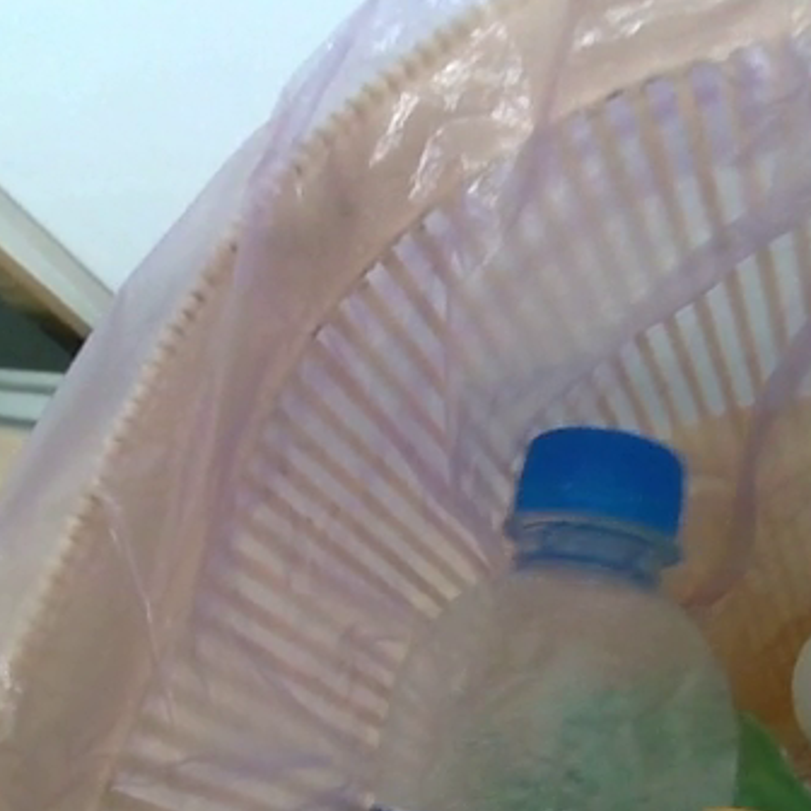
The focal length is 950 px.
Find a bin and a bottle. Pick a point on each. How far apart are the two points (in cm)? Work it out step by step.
Bin: at (751, 201), depth ≈ 13.0 cm
Bottle: at (563, 722), depth ≈ 14.7 cm
Gap across the image ≈ 7.8 cm
Depth gap = 14.7 − 13.0 = 1.7 cm
Total distance = √(gap across the image² + depth gap²) = √(7.8² + 1.7²) = 8.0 cm
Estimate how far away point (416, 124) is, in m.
0.123
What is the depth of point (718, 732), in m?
0.155
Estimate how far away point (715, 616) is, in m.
0.240
